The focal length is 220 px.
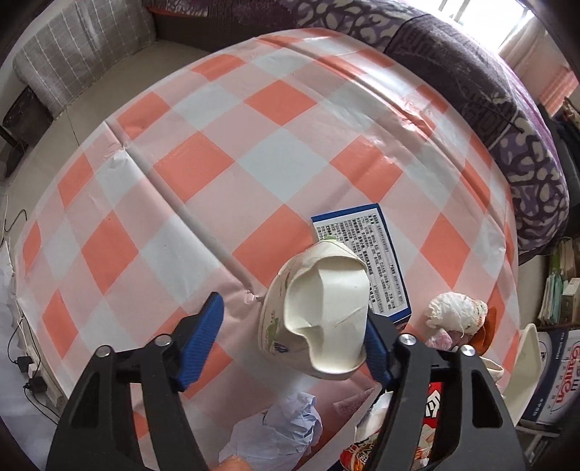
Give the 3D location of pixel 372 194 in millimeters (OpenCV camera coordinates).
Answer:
(74, -39, 179)

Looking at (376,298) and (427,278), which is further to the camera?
(427,278)

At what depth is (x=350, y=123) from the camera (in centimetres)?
19.3

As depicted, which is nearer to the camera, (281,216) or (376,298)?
(376,298)

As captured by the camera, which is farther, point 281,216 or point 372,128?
point 372,128

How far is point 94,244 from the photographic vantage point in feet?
0.43

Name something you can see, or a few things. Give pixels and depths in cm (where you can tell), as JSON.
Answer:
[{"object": "blue-edged printed box", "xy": [376, 253], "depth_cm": 14.8}, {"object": "crumpled white paper cup", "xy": [315, 311], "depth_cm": 7.4}, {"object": "checkered desk", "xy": [225, 119], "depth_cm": 17.4}, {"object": "crumpled pale-blue paper", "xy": [283, 434]}]

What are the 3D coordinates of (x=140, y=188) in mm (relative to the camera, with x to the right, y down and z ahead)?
(-116, -42, 148)

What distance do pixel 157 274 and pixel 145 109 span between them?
0.17 metres

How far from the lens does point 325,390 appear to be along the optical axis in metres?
0.14

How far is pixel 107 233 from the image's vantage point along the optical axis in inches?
5.36

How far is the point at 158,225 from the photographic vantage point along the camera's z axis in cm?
14.5

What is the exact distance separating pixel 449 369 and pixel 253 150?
0.19 metres

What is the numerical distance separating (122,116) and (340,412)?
13.45 inches

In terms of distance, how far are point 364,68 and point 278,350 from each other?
12.92 inches

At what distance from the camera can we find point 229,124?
0.17 meters

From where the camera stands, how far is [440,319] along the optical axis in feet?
0.45

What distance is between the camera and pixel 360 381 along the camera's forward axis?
0.14 metres
